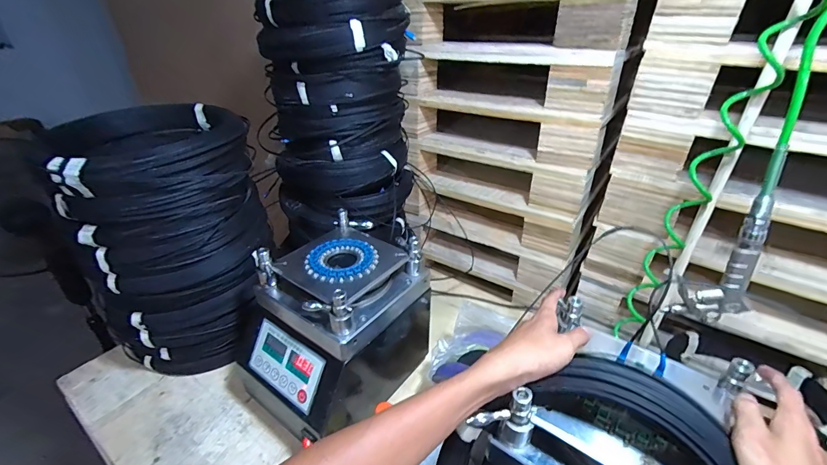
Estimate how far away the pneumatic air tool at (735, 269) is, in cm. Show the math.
Edge pixels: (772, 196), (665, 312)
True size across the view ≈ 19.4 cm
Size in pixels = √((772 - 665)² + (312 - 196)²) = 158 px
Focal length ≈ 370 px
Distance = focal length × true size / size in pixels = 370 × 19.4 / 158 = 45.4 cm
